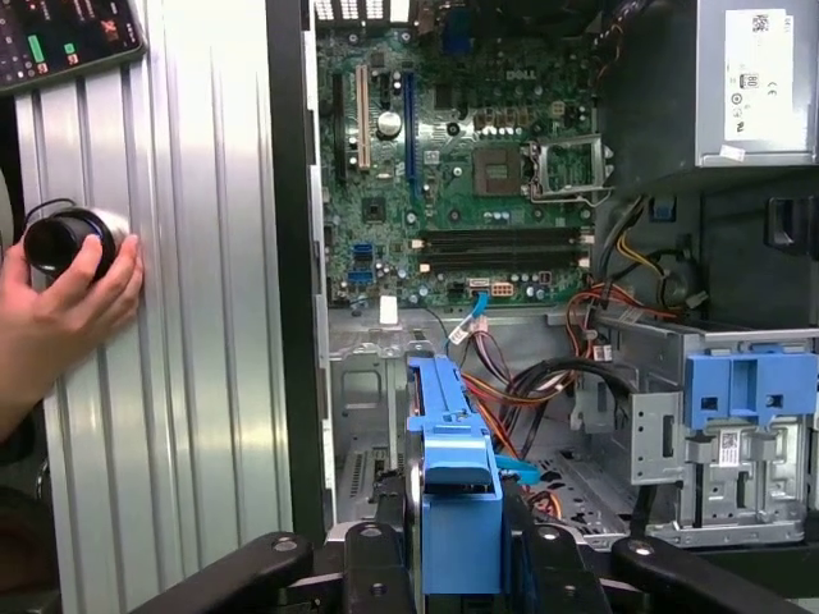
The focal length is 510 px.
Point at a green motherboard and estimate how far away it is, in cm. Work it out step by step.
Pixel: (462, 160)
Endpoints: (459, 55), (466, 303)
Span in the image = sqrt((466 - 459)^2 + (303 - 55)^2) = 248 px
Actual span: about 21.7 cm
Depth = focal length * actual span / span in the image = 510 * 21.7 / 248 = 44.6 cm
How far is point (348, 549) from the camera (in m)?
0.10
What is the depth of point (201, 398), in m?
0.47
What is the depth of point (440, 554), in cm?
12.9
